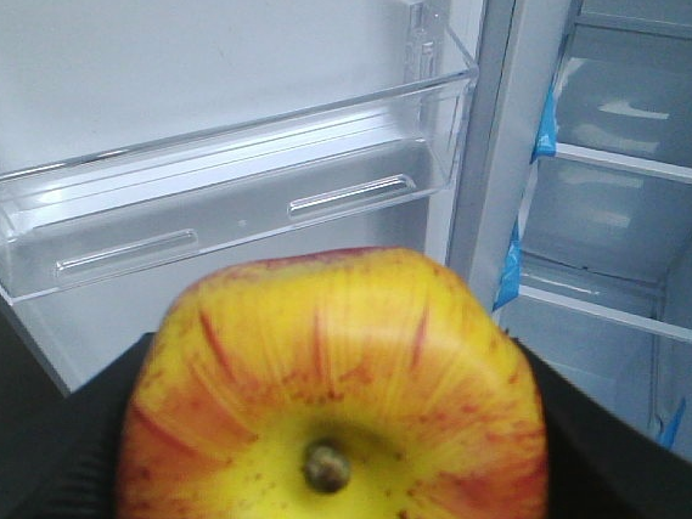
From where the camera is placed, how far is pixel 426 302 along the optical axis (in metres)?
0.09

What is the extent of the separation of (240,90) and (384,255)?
0.30 meters

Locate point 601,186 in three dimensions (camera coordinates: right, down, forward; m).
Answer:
(0.454, -0.131, 1.083)

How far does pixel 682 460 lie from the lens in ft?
0.26

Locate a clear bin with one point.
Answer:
[212,198]

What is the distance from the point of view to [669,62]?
0.88 meters

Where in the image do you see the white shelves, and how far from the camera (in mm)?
[626, 164], 643 mm

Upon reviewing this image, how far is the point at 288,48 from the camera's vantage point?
0.36 metres

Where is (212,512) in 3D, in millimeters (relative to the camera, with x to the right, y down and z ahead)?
(-18, 33, 82)

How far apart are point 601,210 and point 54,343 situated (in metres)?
0.98

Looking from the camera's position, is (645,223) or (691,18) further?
(645,223)

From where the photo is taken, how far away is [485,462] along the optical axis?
8.4 centimetres

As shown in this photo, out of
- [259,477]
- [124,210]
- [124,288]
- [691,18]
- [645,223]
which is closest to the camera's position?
[259,477]

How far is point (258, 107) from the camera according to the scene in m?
0.38

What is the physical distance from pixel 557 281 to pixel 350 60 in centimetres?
97.3

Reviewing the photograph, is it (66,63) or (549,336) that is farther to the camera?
(549,336)

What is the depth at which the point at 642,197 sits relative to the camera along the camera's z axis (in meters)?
1.07

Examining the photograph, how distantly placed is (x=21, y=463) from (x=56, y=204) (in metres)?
0.32

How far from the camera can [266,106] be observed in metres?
0.38
